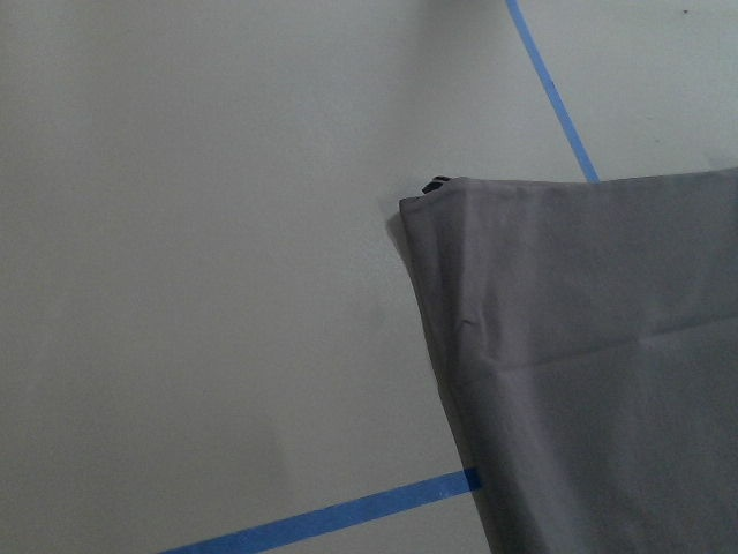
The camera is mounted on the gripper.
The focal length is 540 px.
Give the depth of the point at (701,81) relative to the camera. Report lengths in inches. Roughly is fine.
17
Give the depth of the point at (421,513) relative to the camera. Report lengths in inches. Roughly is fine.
10
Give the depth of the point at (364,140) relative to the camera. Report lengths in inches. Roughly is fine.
13
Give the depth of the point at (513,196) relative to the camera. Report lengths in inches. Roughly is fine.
13
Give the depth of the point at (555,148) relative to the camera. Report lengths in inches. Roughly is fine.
14
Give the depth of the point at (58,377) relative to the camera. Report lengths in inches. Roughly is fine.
9
